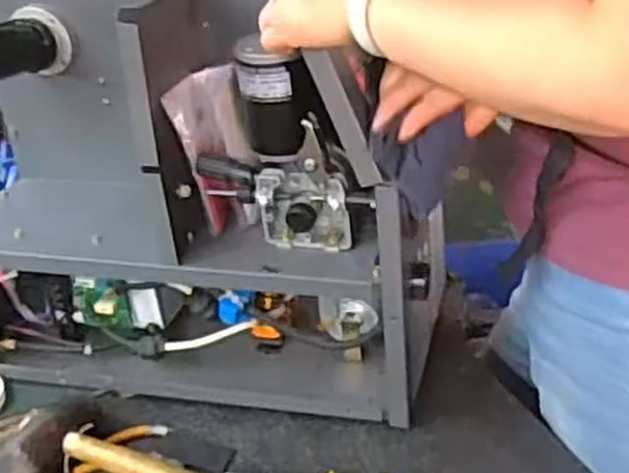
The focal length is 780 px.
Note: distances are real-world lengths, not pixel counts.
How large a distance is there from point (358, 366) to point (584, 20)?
538 millimetres

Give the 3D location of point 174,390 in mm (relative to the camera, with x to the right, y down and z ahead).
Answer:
(-157, 173, 917)

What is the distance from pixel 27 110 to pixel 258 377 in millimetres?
411

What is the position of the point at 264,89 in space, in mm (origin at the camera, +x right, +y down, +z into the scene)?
(-47, -139, 737)

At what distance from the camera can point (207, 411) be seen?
2.882 ft

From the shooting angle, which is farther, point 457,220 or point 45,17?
point 457,220

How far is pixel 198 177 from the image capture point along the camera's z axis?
2.559 feet

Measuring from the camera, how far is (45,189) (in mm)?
930

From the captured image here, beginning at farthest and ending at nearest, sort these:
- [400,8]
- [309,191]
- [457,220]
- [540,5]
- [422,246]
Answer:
[457,220], [422,246], [309,191], [400,8], [540,5]

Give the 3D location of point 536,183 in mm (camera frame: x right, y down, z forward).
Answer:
(196, -47, 672)

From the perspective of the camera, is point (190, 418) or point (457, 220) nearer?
point (190, 418)

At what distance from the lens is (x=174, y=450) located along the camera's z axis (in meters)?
0.816

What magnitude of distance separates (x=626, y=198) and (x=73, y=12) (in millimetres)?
622

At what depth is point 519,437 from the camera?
0.793 m

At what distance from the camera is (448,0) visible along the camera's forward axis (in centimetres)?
50.7

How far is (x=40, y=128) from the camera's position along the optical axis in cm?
93.4

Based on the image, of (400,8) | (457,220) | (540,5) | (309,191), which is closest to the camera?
(540,5)

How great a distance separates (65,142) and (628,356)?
65.7 cm

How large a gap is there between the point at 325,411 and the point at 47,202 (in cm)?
39.1

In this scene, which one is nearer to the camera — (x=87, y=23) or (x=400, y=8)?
(x=400, y=8)

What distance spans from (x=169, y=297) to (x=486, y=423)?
38.6cm

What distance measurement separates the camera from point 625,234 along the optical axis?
2.062 ft

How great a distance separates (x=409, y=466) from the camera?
765 mm
